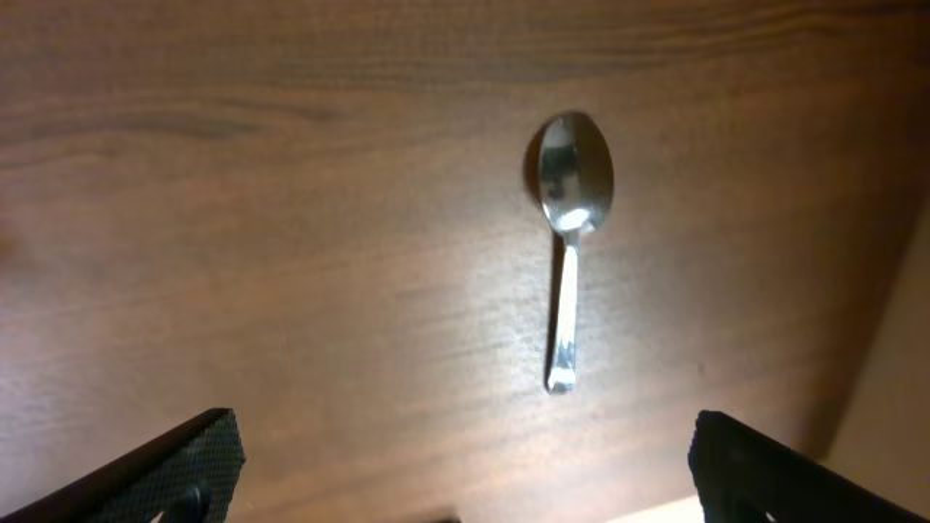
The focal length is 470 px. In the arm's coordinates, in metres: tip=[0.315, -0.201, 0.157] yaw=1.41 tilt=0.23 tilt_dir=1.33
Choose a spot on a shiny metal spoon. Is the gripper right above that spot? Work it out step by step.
Shiny metal spoon: pixel (576, 169)
Where the gripper would land: (388, 191)
Offset right in the image ≈ 0.099 m
Offset up in the image ≈ 0.008 m
Image right, in the arm's axes = (cos(yaw), sin(yaw)) = (cos(1.41), sin(1.41)) = (0.160, 0.987)
Image up, in the arm's axes = (-sin(yaw), cos(yaw)) = (-0.987, 0.160)
Move = offset right * image right + offset up * image up = 0.099 * (0.160, 0.987) + 0.008 * (-0.987, 0.160) = (0.008, 0.099) m
New position = tip + move = (0.315, -0.201) + (0.008, 0.099) = (0.323, -0.102) m
Length of the move = sqrt(0.008^2 + 0.099^2) = 0.099 m
Lined up (within 0.02 m)? 0.099 >= 0.02, so no
